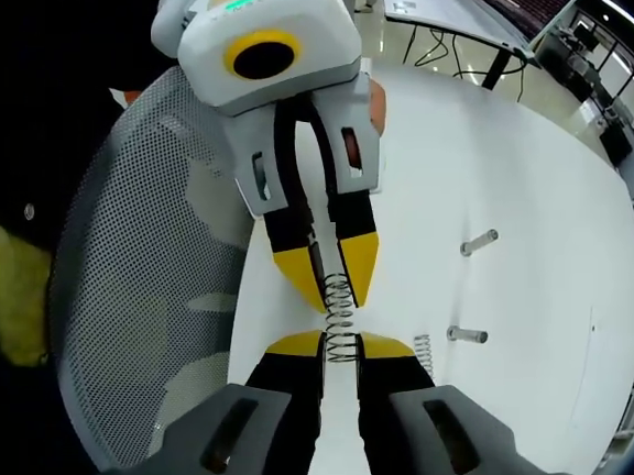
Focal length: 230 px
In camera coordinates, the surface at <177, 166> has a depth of 19 centimetres.
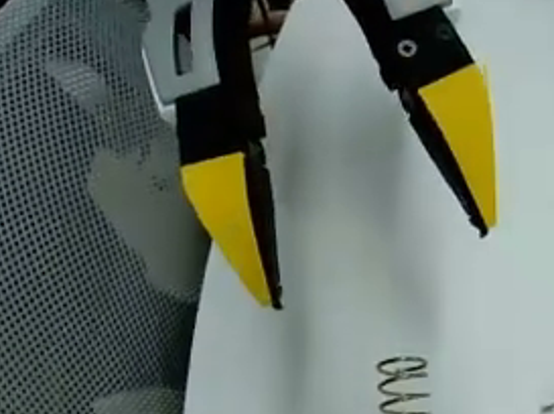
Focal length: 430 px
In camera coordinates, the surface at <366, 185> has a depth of 25 centimetres.
